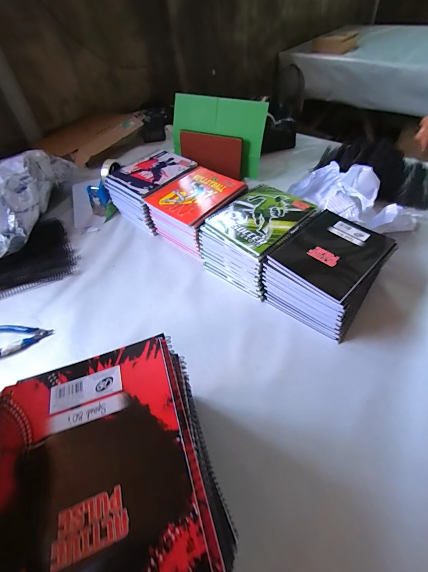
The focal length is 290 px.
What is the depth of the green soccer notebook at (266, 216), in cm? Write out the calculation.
Edges: (201, 229), (316, 208)
Real size ≈ 24.8 cm
Size in pixels = √((316 - 201)² + (229 - 208)²) = 117 px
Depth = focal length · real size / size in pixels = 290 · 24.8 / 117 = 61.5 cm
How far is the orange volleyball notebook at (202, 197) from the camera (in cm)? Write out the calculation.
Edges: (155, 226), (234, 179)
Real size ≈ 21.8 cm
Size in pixels = √((234 - 155)² + (226 - 179)²) = 92 px
Depth = focal length · real size / size in pixels = 290 · 21.8 / 92 = 68.7 cm
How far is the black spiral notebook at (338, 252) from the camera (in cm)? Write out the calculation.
Edges: (265, 264), (396, 243)
Real size ≈ 24.7 cm
Size in pixels = √((396 - 265)² + (264 - 243)²) = 133 px
Depth = focal length · real size / size in pixels = 290 · 24.7 / 133 = 53.9 cm
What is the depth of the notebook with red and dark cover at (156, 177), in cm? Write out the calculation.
Edges: (108, 191), (180, 155)
Real size ≈ 21.3 cm
Size in pixels = √((180 - 108)² + (191 - 155)²) = 80 px
Depth = focal length · real size / size in pixels = 290 · 21.3 / 80 = 77.2 cm
